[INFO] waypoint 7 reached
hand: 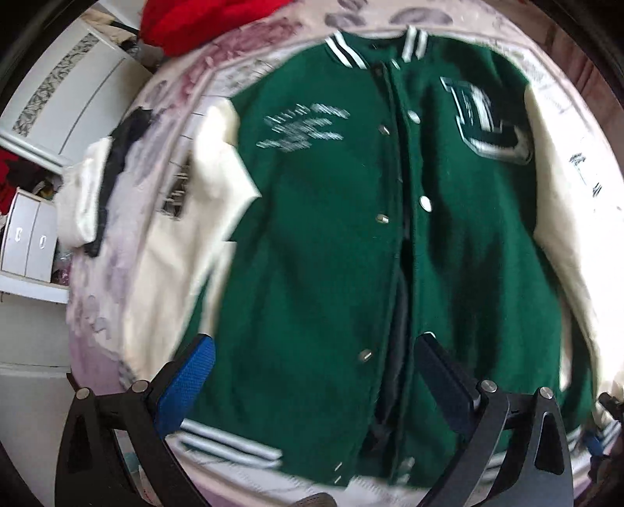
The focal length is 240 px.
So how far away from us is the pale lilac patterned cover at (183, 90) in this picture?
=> The z-distance from the camera to the pale lilac patterned cover at (183, 90) is 46.4 centimetres.
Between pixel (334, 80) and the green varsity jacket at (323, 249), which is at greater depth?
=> Given pixel (334, 80) and the green varsity jacket at (323, 249), the farther one from the lens is pixel (334, 80).
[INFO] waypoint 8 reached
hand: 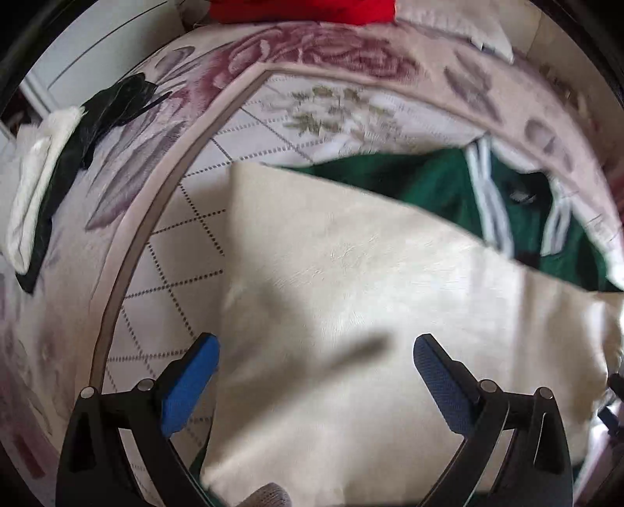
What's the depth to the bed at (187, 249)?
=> Relative to the camera, the bed at (187, 249) sits at a depth of 24.3 centimetres.
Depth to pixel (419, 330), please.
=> In camera coordinates, pixel (419, 330) has a depth of 18.4 centimetres.
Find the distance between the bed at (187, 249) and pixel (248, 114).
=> The direct distance between the bed at (187, 249) and pixel (248, 114) works out to 23.2 centimetres.
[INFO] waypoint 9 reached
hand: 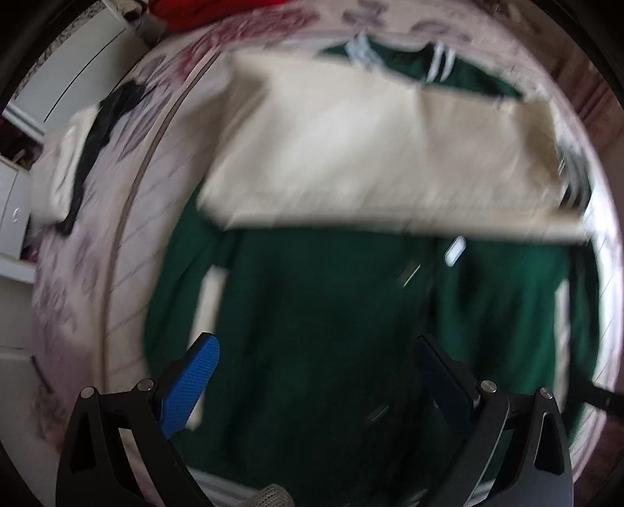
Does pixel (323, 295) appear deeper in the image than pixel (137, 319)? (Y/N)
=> N.
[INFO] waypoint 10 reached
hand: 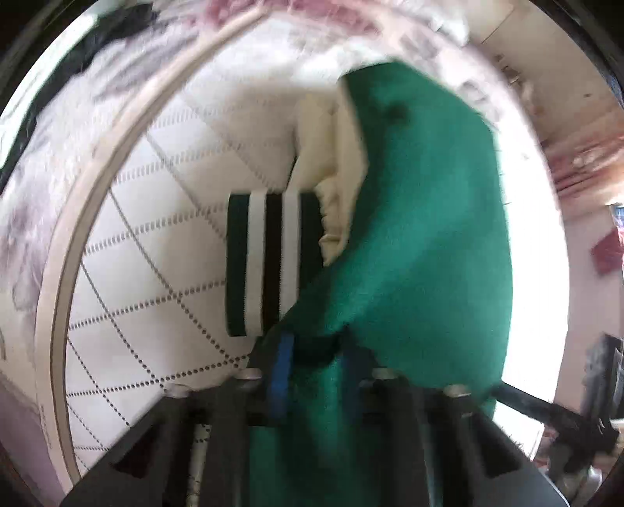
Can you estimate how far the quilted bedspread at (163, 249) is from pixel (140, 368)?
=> The Euclidean distance from pixel (140, 368) to the quilted bedspread at (163, 249) measures 11.5 centimetres.
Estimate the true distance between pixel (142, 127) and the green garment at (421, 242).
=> distance from pixel (142, 127) to the green garment at (421, 242) is roughly 31.8 centimetres
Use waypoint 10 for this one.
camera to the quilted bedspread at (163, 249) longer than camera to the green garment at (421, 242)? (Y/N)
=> Y.
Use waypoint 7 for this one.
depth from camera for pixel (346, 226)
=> The distance between the camera and pixel (346, 226) comes out to 23.1 centimetres.
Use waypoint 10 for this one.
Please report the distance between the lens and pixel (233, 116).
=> The camera is separated from pixel (233, 116) by 23.4 centimetres.
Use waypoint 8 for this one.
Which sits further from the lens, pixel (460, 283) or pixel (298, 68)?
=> Of the two, pixel (298, 68) and pixel (460, 283), the farther is pixel (298, 68).
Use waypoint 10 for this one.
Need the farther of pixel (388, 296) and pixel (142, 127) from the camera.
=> Seen from the camera, of pixel (388, 296) and pixel (142, 127) the further one is pixel (142, 127).
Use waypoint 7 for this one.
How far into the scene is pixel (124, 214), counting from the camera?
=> From the lens, pixel (124, 214) is about 40.6 centimetres away.
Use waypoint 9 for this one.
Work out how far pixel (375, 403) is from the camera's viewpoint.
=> The photo places pixel (375, 403) at a depth of 19.0 centimetres.
